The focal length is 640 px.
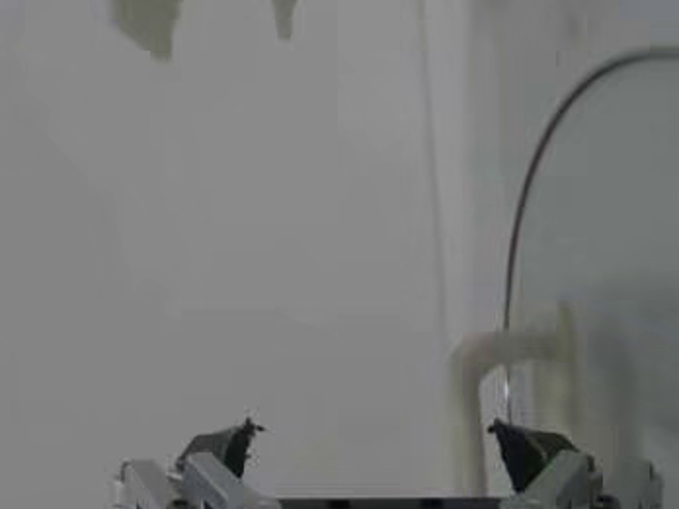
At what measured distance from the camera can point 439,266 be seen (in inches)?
22.65

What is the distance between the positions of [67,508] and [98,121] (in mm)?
317

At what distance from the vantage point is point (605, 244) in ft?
0.875

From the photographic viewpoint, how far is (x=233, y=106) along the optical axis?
0.544 m

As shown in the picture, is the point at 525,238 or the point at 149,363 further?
the point at 149,363

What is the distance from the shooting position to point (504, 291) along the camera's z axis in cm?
40.4

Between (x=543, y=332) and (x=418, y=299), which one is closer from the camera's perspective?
(x=543, y=332)

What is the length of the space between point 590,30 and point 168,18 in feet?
0.588

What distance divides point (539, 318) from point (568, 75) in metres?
0.126

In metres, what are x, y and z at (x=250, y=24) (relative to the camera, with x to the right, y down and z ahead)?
(-0.075, -0.195, 0.554)

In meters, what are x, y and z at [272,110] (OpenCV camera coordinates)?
(-0.057, -0.121, 0.550)

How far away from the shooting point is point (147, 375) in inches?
20.97

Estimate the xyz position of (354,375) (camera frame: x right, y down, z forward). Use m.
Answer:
(0.013, 0.109, 0.573)

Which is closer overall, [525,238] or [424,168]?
[525,238]

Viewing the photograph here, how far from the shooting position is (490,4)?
0.394 metres

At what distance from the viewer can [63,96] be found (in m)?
0.523

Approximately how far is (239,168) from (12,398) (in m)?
0.263

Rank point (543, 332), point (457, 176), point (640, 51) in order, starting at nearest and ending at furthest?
point (640, 51) → point (543, 332) → point (457, 176)

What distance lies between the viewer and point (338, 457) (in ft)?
1.879

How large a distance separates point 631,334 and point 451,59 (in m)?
0.301

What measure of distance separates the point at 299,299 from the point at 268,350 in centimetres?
5.1

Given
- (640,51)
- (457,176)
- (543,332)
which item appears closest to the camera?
(640,51)

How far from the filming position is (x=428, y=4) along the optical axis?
21.75 inches
